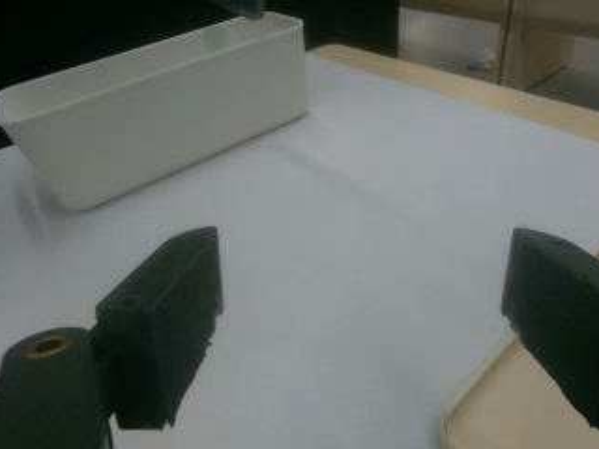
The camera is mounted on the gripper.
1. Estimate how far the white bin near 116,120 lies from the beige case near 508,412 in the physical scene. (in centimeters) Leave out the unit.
34.5
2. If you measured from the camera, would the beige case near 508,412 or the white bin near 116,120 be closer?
beige case
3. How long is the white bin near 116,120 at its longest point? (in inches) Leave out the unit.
10.2
